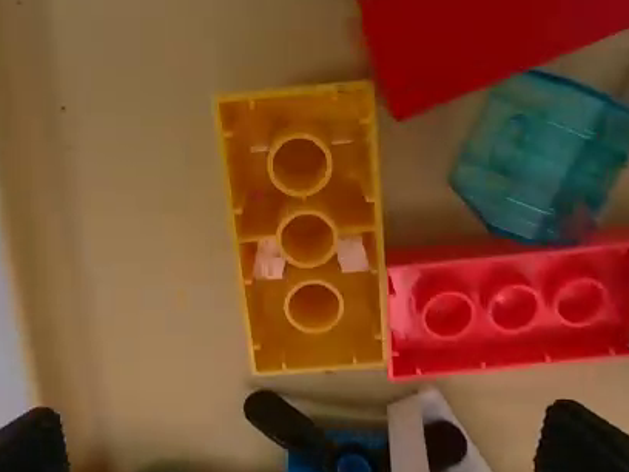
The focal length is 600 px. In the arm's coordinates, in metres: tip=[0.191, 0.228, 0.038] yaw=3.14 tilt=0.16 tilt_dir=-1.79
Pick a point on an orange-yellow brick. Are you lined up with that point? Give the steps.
Orange-yellow brick: at (358, 216)
Spot straight below the gripper: (296, 303)
Error right in the picture ≈ 0.014 m
Error up in the picture ≈ 0.022 m
Picture right, in the arm's axes = (cos(yaw), sin(yaw)) = (cos(3.14), sin(3.14)) = (-1.000, 0.002)
Picture up, in the arm's axes = (-sin(yaw), cos(yaw)) = (-0.002, -1.000)
Move = error right · picture right + error up · picture up = 0.014 · (-1.000, 0.002) + 0.022 · (-0.002, -1.000) = (-0.014, -0.022) m
Goal = tip + move = (0.191, 0.228) + (-0.014, -0.022) = (0.177, 0.206) m
Length of the move = √((-0.014)² + (-0.022)²) = 0.026 m
Lined up (within 0.02 m)? 0.026 ≥ 0.02, so no
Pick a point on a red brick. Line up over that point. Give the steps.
Red brick: at (520, 309)
Spot straight below the gripper: (296, 303)
Error right in the picture ≈ 0.057 m
Error up in the picture ≈ -0.006 m
Picture right, in the arm's axes = (cos(yaw), sin(yaw)) = (cos(3.14), sin(3.14)) = (-1.000, 0.002)
Picture up, in the arm's axes = (-sin(yaw), cos(yaw)) = (-0.002, -1.000)
Move = error right · picture right + error up · picture up = 0.057 · (-1.000, 0.002) + (-0.006) · (-0.002, -1.000) = (-0.057, 0.006) m
Goal = tip + move = (0.191, 0.228) + (-0.057, 0.006) = (0.134, 0.234) m
Length of the move = √((-0.057)² + 0.006²) = 0.057 m
Lined up before the move (within 0.02 m)? 0.057 ≥ 0.02, so no
